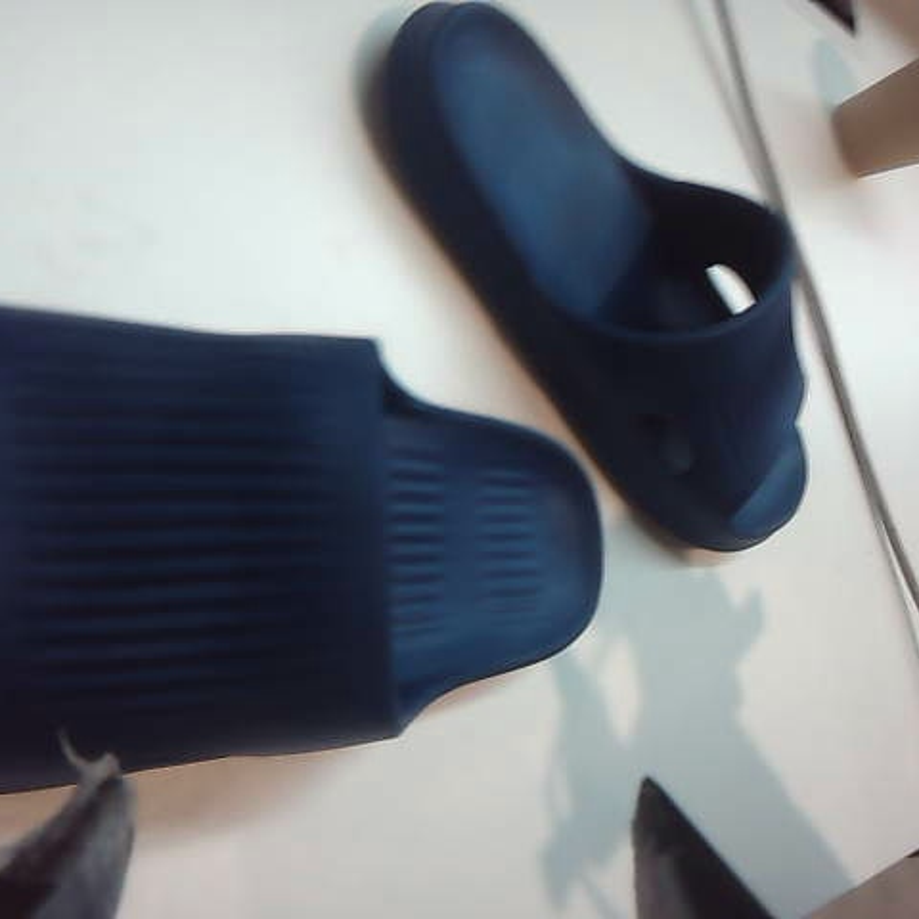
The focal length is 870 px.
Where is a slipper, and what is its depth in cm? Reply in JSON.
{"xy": [169, 546], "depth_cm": 17.5}
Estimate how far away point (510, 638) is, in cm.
29.4
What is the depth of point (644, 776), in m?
0.364
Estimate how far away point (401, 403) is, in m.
0.272
